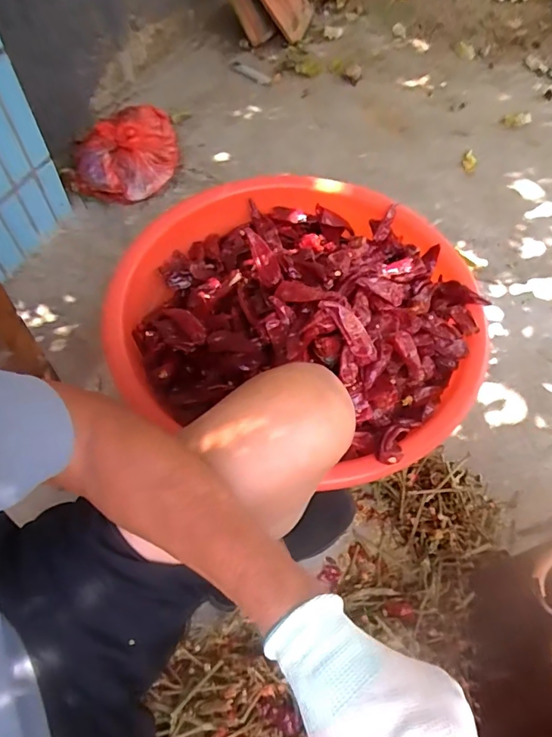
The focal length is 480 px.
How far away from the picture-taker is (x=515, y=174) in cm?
116.6

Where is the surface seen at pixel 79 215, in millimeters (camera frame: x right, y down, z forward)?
(-441, -343, 1080)

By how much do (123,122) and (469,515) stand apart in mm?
1027

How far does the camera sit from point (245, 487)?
0.377 m

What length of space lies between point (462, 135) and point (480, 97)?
16.4cm

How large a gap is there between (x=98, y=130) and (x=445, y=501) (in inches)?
39.54

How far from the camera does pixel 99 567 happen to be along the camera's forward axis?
383mm

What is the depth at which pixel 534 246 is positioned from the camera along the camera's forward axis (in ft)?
3.471

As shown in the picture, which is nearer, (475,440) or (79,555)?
(79,555)

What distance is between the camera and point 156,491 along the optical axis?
12.59 inches

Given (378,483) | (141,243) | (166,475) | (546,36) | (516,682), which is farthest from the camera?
(546,36)

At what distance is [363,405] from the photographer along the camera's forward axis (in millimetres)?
622

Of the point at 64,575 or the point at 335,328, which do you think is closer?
the point at 64,575

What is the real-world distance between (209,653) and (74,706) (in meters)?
0.346

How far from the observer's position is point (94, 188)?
3.609ft

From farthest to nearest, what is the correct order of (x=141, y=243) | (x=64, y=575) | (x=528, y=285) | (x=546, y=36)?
(x=546, y=36)
(x=528, y=285)
(x=141, y=243)
(x=64, y=575)

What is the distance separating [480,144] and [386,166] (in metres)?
0.268

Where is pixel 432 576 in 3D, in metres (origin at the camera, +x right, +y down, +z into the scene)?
(0.236, 0.313, 0.729)

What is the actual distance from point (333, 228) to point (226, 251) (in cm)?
20.0

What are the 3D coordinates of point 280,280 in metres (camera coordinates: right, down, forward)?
(0.007, -0.119, 0.652)

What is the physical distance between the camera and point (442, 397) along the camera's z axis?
70.2 cm

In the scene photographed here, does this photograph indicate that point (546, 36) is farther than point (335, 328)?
Yes

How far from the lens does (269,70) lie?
51.22 inches
